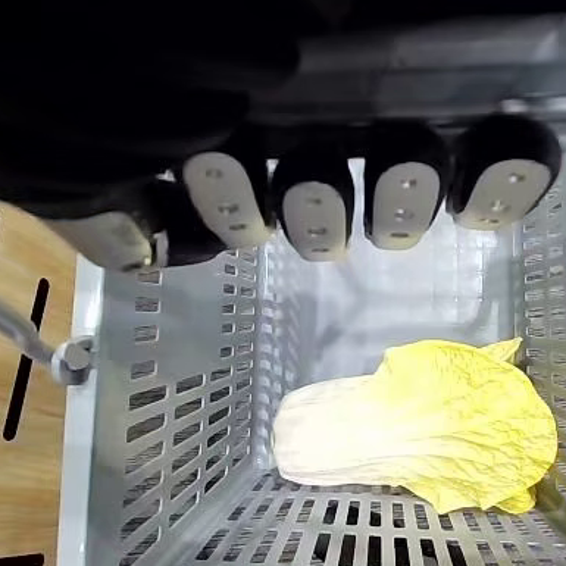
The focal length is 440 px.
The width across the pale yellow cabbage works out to 9.8 centimetres.
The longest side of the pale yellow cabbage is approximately 18.5 centimetres.
